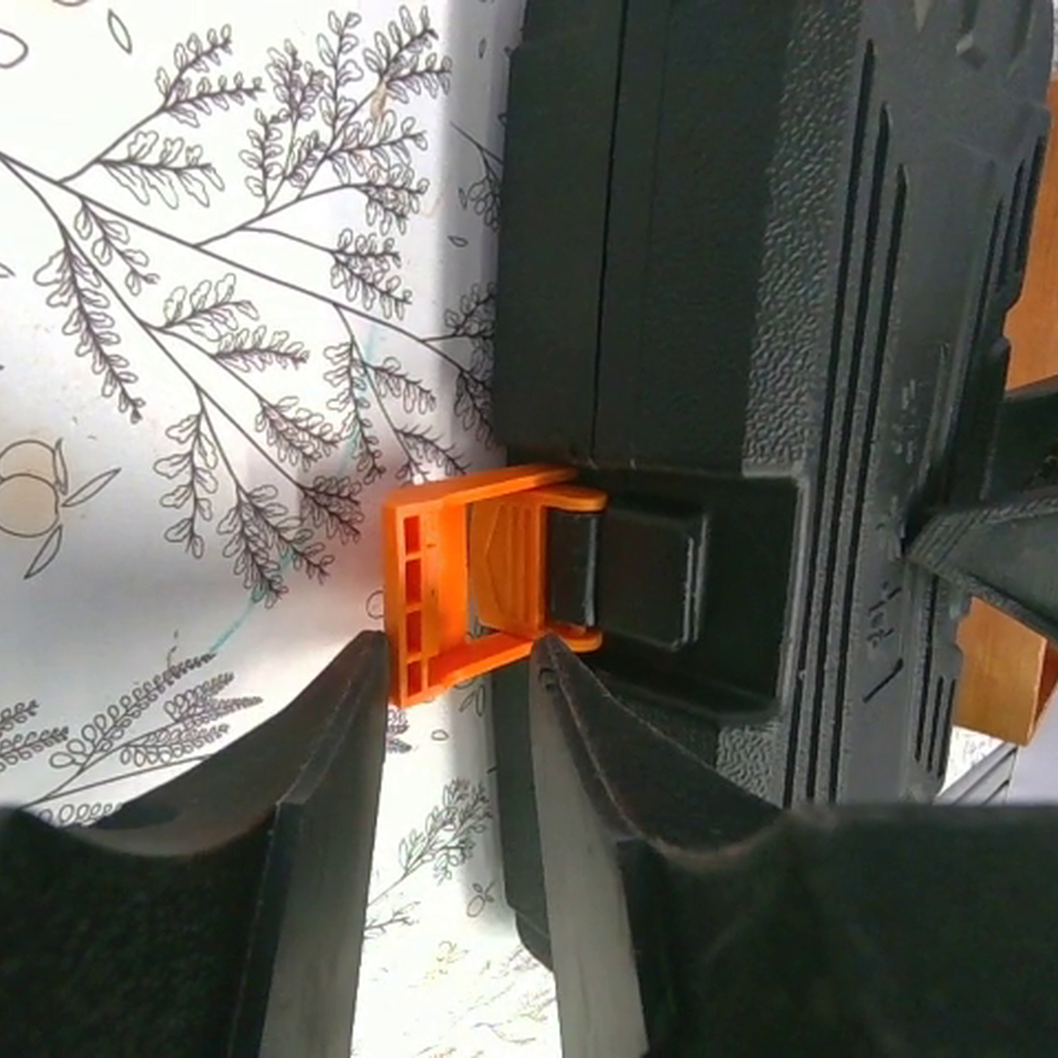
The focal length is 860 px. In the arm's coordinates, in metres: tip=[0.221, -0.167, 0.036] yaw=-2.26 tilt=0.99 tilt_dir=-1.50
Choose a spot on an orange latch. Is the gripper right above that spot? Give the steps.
Orange latch: at (461, 530)
Going straight down, the gripper lands at: (442, 641)
Error right in the picture: about 0.011 m
Error up in the picture: about 0.017 m
Picture right, in the arm's axes = (cos(yaw), sin(yaw)) = (cos(-2.26), sin(-2.26)) = (-0.636, -0.772)
Picture up, in the arm's axes = (-sin(yaw), cos(yaw)) = (0.772, -0.636)
Move = error right * picture right + error up * picture up = 0.011 * (-0.636, -0.772) + 0.017 * (0.772, -0.636) = (0.006, -0.019) m
Target = tip + move = (0.221, -0.167) + (0.006, -0.019) = (0.227, -0.186) m
Length of the move = sqrt(0.006^2 + (-0.019)^2) = 0.01992 m
Lined up (within 0.02 m)? 0.01992 < 0.02, so yes
